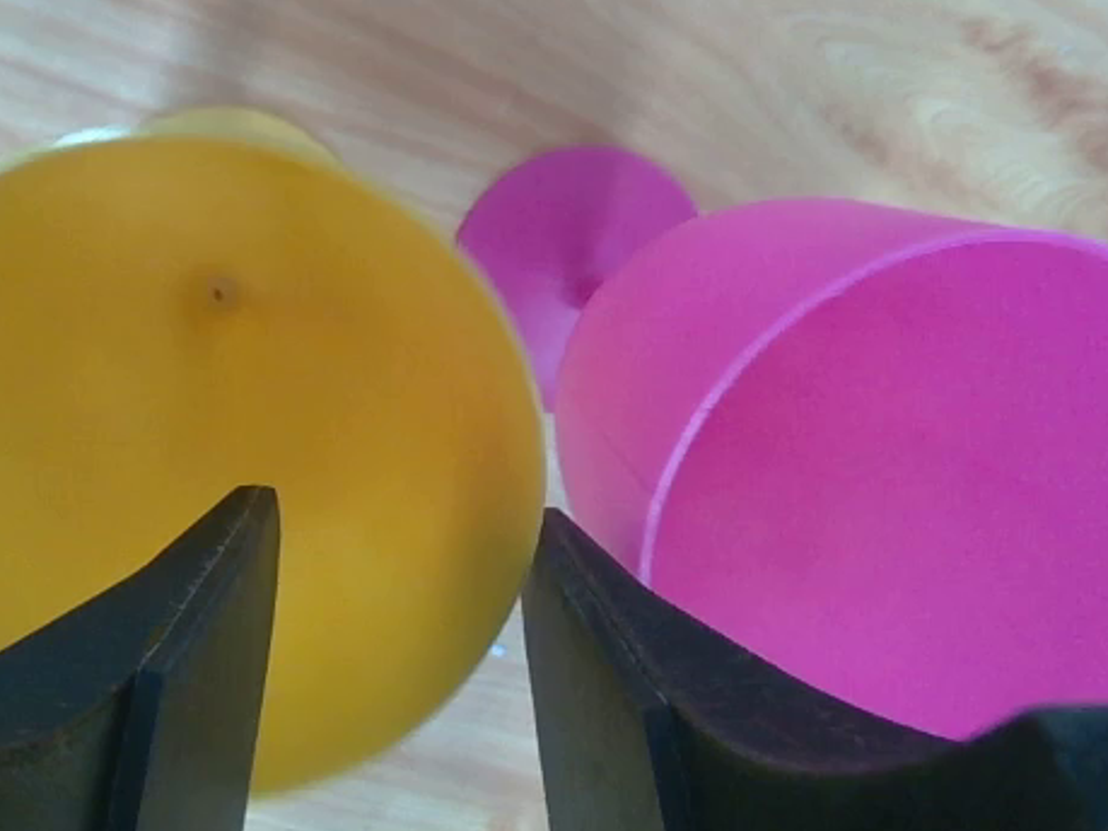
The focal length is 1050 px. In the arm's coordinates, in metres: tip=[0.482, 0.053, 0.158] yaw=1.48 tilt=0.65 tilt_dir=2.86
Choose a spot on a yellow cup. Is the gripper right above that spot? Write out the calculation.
Yellow cup: at (165, 324)
Spot straight below the gripper: (387, 492)
Offset right in the picture ≈ -0.033 m
Offset up in the picture ≈ 0.023 m
Picture right, in the arm's axes = (cos(yaw), sin(yaw)) = (cos(1.48), sin(1.48)) = (0.091, 0.996)
Picture up, in the arm's axes = (-sin(yaw), cos(yaw)) = (-0.996, 0.091)
Move = offset right × picture right + offset up × picture up = -0.033 × (0.091, 0.996) + 0.023 × (-0.996, 0.091) = (-0.026, -0.031) m
Goal = tip + move = (0.482, 0.053) + (-0.026, -0.031) = (0.456, 0.022) m
Length of the move = √((-0.026)² + (-0.031)²) = 0.040 m
Lined up (within 0.02 m)? 0.040 ≥ 0.02, so no
